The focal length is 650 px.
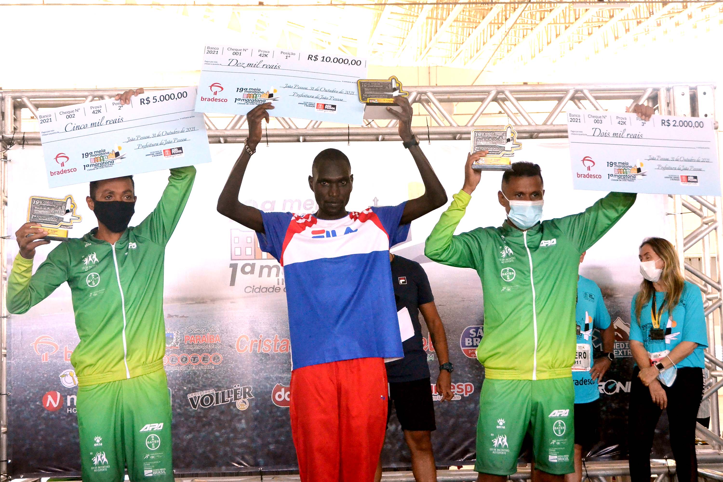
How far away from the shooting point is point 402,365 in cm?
382

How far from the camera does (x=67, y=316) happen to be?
4.66 m

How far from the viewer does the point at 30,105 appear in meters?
4.44

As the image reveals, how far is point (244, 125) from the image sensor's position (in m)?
5.09

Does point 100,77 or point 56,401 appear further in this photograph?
point 100,77

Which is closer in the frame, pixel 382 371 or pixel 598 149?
pixel 382 371

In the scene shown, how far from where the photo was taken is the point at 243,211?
2854 mm

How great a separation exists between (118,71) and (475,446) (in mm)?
10514

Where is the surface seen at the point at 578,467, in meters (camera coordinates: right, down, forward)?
(1.31, 1.37, 3.93)

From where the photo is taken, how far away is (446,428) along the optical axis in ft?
15.5

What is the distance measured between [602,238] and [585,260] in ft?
0.67

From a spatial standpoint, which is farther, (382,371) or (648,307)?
(648,307)

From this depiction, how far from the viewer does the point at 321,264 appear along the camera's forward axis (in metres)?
2.75

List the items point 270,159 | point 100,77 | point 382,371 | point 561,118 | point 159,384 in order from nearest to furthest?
point 382,371 < point 159,384 < point 270,159 < point 561,118 < point 100,77

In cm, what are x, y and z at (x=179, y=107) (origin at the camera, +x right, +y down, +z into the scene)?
(-92, -68, 330)

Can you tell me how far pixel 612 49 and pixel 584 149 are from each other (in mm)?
11011

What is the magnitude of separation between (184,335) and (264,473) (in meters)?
1.15

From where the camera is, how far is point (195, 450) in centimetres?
465

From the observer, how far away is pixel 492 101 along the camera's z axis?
4836mm

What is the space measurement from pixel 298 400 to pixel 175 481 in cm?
236

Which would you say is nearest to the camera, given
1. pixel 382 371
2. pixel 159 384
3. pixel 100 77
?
pixel 382 371

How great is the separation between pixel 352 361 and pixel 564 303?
3.92 feet

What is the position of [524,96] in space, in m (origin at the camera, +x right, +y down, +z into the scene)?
(1.21, -1.07, 4.82)
